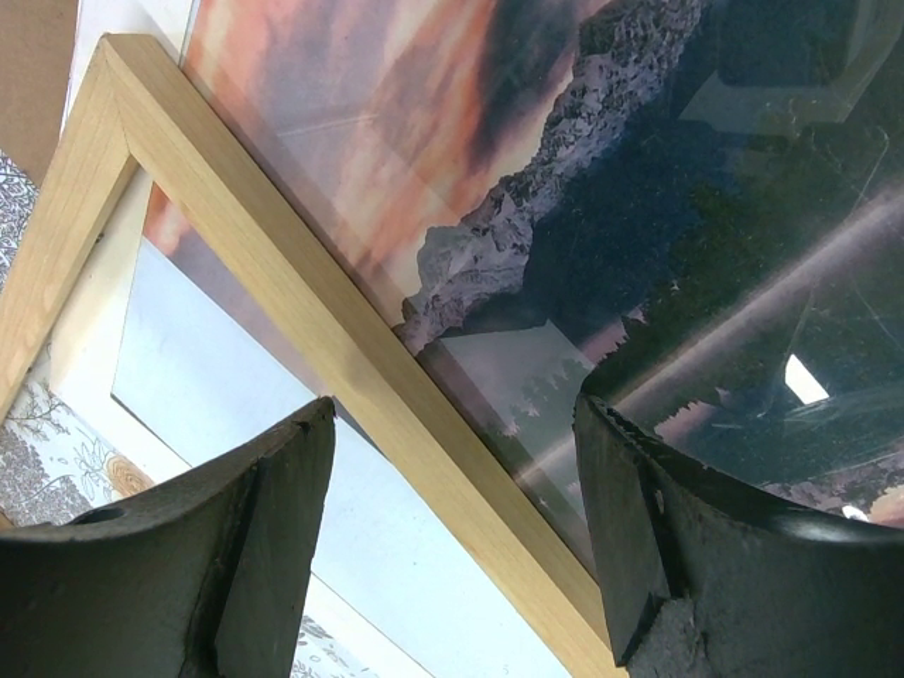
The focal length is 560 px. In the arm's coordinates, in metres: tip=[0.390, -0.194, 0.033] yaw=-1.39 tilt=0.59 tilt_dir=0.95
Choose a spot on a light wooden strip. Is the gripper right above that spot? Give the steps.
Light wooden strip: pixel (180, 141)
Spot straight below the gripper: (477, 384)
Gap right in the image ~ -0.078 m
Gap up in the image ~ 0.066 m
Image right, in the arm's axes = (cos(yaw), sin(yaw)) = (cos(-1.39), sin(-1.39)) = (0.180, -0.984)
Image up, in the arm's axes = (-sin(yaw), cos(yaw)) = (0.984, 0.180)
Move = gap right * image right + gap up * image up = -0.078 * (0.180, -0.984) + 0.066 * (0.984, 0.180) = (0.051, 0.089) m
Goal = tip + move = (0.390, -0.194) + (0.051, 0.089) = (0.441, -0.105) m
Distance to move = sqrt(0.051**2 + 0.089**2) = 0.103 m
Lined up (within 0.02 m)? 0.103 >= 0.02, so no
